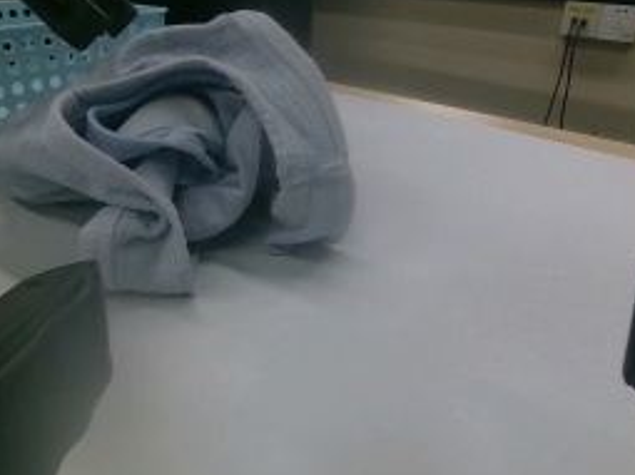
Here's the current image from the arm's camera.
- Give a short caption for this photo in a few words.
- Crumpled cloth on a white table
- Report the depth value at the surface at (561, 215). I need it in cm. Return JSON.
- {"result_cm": 31.9}
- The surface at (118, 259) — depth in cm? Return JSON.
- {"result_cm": 24.0}
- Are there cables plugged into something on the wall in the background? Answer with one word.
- Yes
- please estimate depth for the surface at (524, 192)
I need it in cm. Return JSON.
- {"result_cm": 34.6}
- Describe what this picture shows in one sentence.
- A crumpled blue-grey piece of fabric lies on a white table in front of a light blue perforated basket, with dark gripper parts at the edges of the view.
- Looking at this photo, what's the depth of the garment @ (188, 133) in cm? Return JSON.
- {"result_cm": 24.5}
